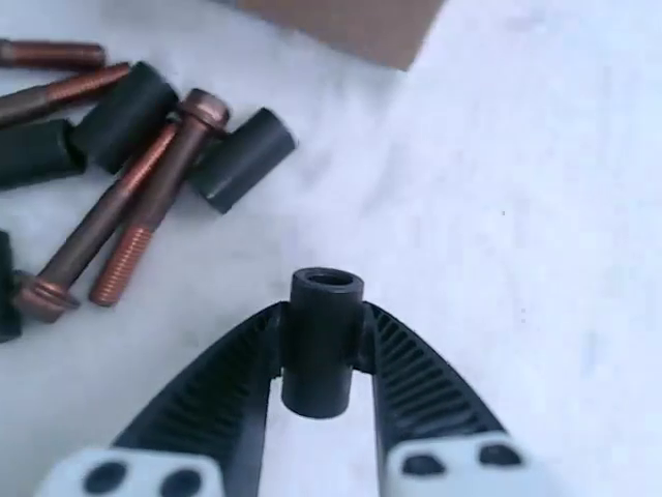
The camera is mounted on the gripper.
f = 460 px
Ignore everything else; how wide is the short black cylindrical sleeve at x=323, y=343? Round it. About 2 cm.
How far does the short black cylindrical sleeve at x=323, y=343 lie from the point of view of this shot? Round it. About 12 cm.
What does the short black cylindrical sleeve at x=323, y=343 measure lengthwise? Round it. About 4 cm.
